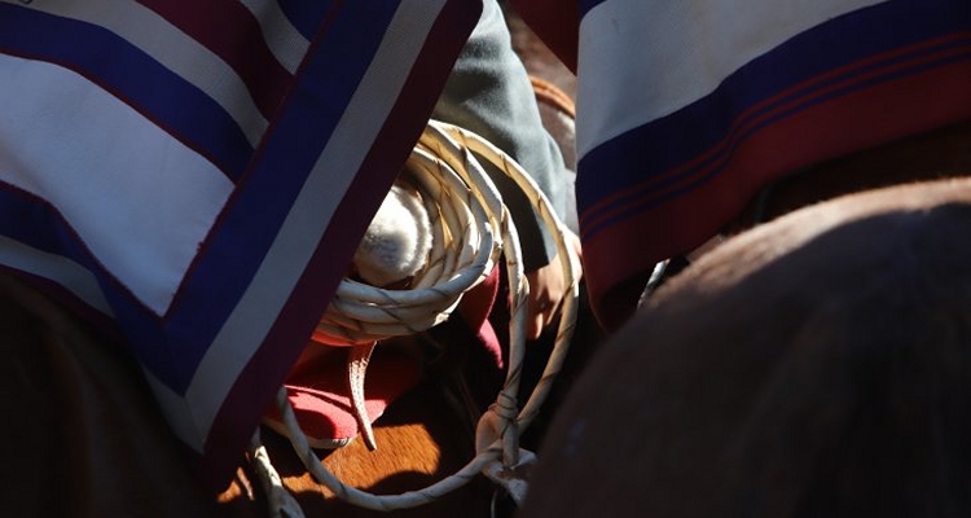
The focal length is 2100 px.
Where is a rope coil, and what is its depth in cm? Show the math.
Position in the image: (440, 292)
Edges: (405, 505), (491, 144)
Apparent size = √((491 - 405)² + (505 - 144)²) = 371 px
True size ≈ 37.6 cm
Distance from the camera = focal length · true size / apparent size = 2100 · 37.6 / 371 = 212.8 cm
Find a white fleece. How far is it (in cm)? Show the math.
Position in the image: (395, 240)
Edges: (374, 285), (414, 192)
Apparent size = √((414 - 374)² + (285 - 192)²) = 101 px
True size ≈ 10.1 cm
Distance from the camera = focal length · true size / apparent size = 2100 · 10.1 / 101 = 210.0 cm
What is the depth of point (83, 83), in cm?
193.0
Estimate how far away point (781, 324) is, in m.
1.266
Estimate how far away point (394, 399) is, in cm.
224.3
